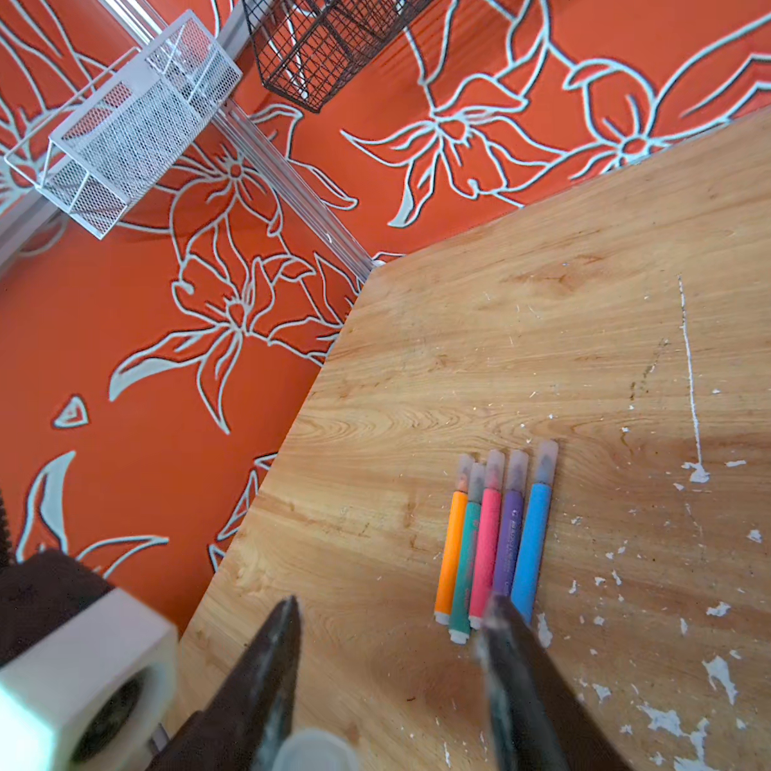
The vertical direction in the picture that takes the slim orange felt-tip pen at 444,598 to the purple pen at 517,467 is up.
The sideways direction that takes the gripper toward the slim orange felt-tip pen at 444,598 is right.
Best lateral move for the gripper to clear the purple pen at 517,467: left.
